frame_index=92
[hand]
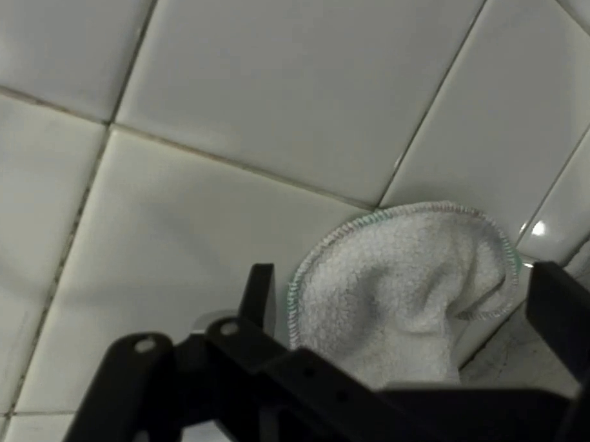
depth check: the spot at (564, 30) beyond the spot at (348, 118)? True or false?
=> true
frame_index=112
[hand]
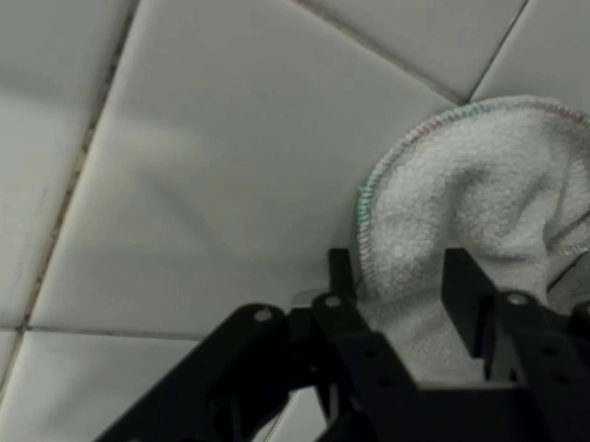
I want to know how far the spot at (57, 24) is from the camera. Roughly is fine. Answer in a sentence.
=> Its depth is about 10 centimeters.
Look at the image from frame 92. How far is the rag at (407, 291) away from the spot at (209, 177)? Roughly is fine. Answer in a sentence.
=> It comes to 9 centimeters.
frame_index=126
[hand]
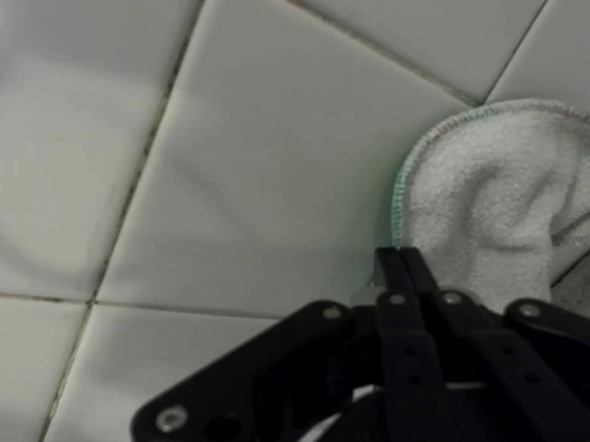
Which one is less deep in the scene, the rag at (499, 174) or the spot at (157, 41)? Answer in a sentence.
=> The spot at (157, 41) is nearer.
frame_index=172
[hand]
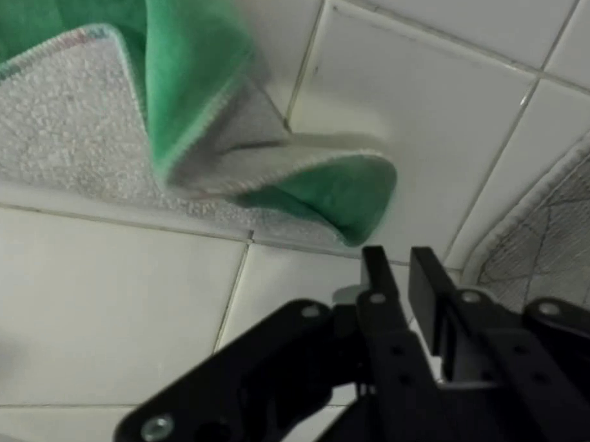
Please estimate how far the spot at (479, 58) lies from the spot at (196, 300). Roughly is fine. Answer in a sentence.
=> The distance is about 18 centimeters.
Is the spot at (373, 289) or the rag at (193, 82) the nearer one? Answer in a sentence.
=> The spot at (373, 289) is closest.
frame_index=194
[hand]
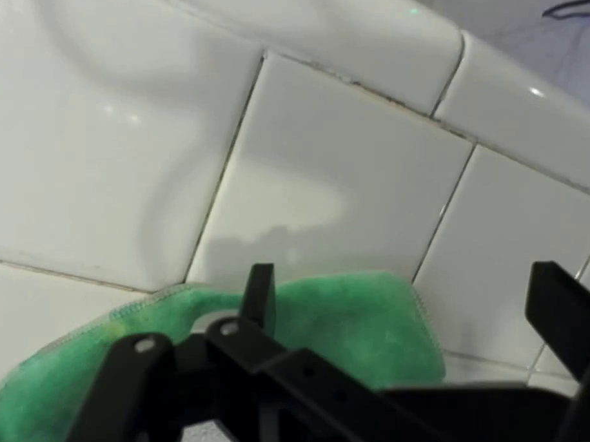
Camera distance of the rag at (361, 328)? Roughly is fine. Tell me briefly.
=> Maybe 22 centimeters.
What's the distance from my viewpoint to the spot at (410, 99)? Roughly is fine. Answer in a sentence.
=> It's roughly 21 centimeters from the lens.
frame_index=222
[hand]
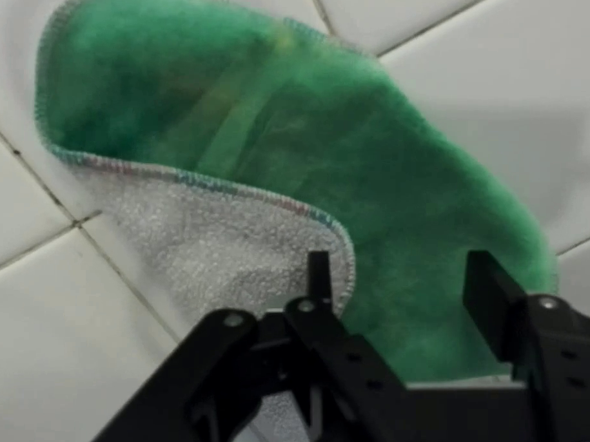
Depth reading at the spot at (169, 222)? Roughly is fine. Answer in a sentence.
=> I'd say 16 centimeters.
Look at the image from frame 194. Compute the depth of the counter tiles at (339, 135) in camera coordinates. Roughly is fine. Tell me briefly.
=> Around 21 centimeters.
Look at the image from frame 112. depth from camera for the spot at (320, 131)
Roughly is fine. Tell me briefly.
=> Depth: 15 centimeters.
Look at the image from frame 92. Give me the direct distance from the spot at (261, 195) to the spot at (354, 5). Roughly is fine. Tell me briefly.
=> Roughly 7 centimeters.
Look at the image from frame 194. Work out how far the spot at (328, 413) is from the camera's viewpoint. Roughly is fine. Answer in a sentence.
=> It's about 8 centimeters away.
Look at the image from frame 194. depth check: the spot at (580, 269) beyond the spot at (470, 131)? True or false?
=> true
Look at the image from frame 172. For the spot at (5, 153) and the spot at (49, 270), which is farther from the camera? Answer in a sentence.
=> It's the spot at (49, 270).
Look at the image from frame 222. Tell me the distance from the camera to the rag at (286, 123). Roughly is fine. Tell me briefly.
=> Somewhere near 16 centimeters.
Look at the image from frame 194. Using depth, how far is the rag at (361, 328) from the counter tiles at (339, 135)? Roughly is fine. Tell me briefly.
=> Close to 9 centimeters.
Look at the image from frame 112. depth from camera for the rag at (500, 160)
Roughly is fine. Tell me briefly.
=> Maybe 16 centimeters.
